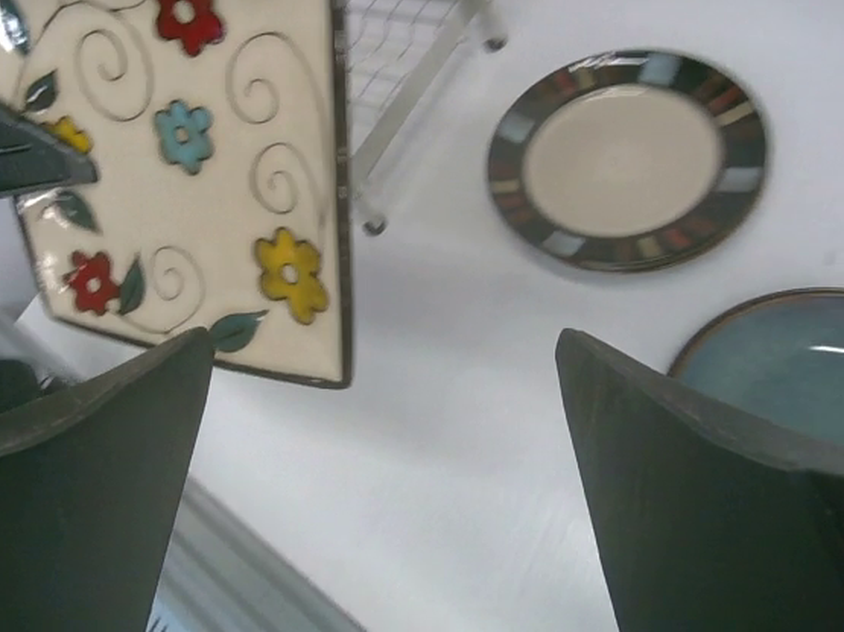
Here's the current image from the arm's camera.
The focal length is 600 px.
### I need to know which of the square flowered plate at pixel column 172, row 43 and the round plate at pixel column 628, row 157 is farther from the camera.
The round plate

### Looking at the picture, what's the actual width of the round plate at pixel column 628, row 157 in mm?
216 mm

